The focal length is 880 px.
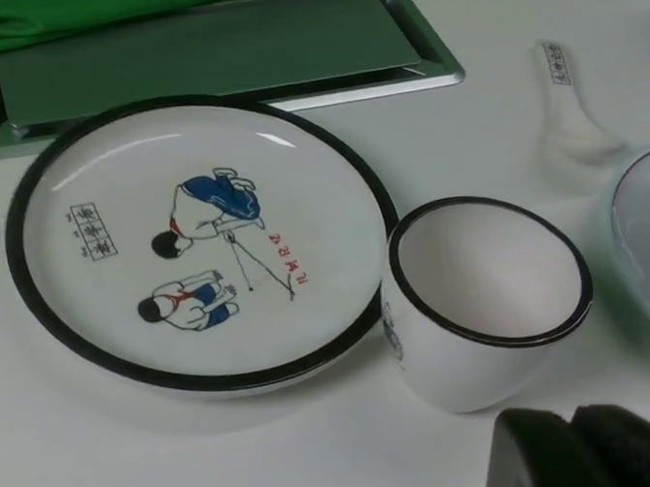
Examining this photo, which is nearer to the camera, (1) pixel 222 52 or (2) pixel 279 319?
(2) pixel 279 319

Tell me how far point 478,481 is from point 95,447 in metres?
0.159

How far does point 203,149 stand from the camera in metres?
0.472

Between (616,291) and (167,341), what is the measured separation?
0.733ft

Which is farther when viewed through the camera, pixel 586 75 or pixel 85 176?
pixel 586 75

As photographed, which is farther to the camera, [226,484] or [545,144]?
[545,144]

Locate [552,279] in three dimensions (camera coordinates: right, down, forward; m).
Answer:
(0.090, 0.015, 0.365)

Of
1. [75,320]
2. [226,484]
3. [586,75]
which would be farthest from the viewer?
[586,75]

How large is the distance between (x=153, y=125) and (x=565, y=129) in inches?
9.50

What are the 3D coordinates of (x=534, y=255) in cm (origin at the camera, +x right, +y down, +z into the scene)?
(8.5, 0.5, 37.1)

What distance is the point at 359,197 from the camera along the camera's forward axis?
0.449 meters

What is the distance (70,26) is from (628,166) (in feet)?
1.081

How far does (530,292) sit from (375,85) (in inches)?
8.32

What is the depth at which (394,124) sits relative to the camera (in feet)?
1.709

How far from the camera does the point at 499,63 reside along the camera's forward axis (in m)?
0.574

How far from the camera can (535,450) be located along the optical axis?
106 millimetres

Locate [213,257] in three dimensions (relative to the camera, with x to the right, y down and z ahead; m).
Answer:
(-0.054, 0.007, 0.425)

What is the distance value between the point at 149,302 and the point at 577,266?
18.6 cm

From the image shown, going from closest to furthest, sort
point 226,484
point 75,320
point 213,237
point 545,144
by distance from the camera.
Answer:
point 226,484, point 75,320, point 213,237, point 545,144

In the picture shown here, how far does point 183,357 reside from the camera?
0.385 m

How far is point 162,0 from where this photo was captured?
0.549 m

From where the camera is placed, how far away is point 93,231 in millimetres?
425

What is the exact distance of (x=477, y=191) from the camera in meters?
0.492
